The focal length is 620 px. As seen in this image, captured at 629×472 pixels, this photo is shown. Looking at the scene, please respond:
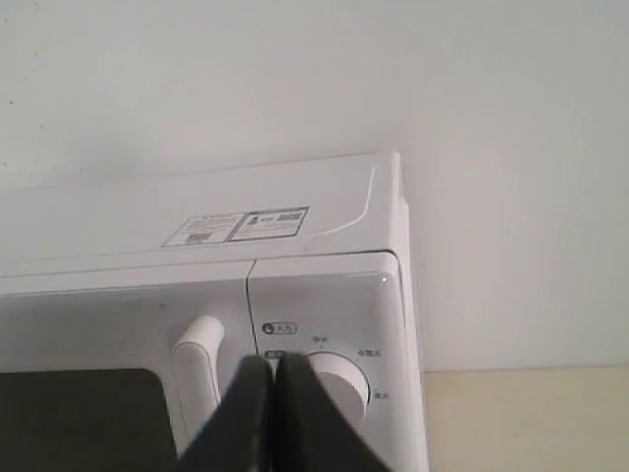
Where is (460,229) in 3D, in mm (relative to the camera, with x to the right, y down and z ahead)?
(145, -7, 628)

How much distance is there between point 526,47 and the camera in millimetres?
559

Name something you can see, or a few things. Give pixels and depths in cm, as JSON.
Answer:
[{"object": "handle", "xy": [199, 361], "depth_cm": 31.4}]

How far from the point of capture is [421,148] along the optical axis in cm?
60.4

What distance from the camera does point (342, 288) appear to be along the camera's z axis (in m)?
0.325

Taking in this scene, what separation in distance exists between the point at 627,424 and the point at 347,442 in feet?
1.878

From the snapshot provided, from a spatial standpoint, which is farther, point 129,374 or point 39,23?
point 39,23

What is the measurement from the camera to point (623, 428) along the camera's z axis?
566mm

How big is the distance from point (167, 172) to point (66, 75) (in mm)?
141

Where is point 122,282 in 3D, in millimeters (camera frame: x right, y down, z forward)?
(-110, 27, 353)

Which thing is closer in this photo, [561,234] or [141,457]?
[141,457]

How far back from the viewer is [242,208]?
1.520 feet

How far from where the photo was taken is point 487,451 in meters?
0.558

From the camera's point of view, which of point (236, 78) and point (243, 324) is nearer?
point (243, 324)

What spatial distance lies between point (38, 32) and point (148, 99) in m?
0.128

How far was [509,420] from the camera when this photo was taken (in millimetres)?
594

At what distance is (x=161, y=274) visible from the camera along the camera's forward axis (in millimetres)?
356

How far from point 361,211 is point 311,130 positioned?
0.220 metres
